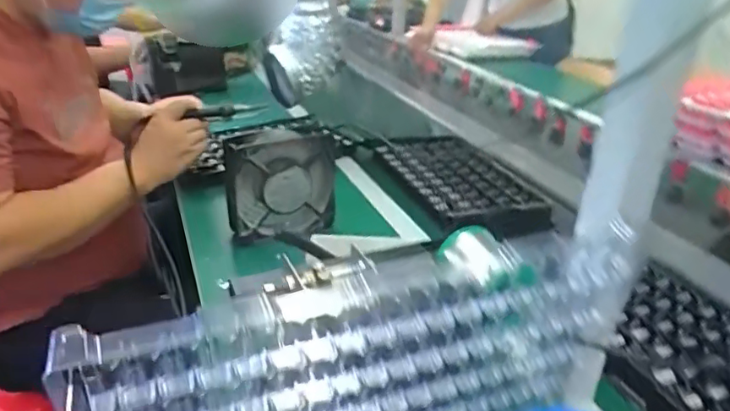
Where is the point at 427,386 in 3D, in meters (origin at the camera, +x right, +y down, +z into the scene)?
(0.047, 0.136, 0.425)

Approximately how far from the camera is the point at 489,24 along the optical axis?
2.233m

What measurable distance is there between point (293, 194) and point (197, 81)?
0.854 m

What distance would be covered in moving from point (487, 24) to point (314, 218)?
1671mm

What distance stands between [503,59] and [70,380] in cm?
195.3

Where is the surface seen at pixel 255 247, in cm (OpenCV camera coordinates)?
(-15.9, 6.1, 82.0)

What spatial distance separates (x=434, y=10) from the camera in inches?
84.27

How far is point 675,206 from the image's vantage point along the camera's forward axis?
1.043 m

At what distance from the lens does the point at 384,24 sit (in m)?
2.636

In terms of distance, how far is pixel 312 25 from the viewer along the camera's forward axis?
104.0 centimetres

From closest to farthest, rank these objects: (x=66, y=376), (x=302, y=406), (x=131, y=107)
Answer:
(x=66, y=376) < (x=302, y=406) < (x=131, y=107)

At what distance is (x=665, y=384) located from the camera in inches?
22.50

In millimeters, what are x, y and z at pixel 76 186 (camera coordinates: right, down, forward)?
(-407, -27, 797)

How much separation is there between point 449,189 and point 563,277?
597mm

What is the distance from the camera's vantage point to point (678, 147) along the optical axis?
127.8 cm

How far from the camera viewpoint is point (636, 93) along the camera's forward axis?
40.0 cm

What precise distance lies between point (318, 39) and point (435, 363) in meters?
0.795

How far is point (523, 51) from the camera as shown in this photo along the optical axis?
6.671 ft

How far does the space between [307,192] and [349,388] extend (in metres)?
0.481

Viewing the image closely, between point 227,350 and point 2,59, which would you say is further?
point 2,59

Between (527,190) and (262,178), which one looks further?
(527,190)

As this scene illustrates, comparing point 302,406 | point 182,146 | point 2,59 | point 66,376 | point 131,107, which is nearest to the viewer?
point 66,376

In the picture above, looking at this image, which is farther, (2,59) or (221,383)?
(2,59)
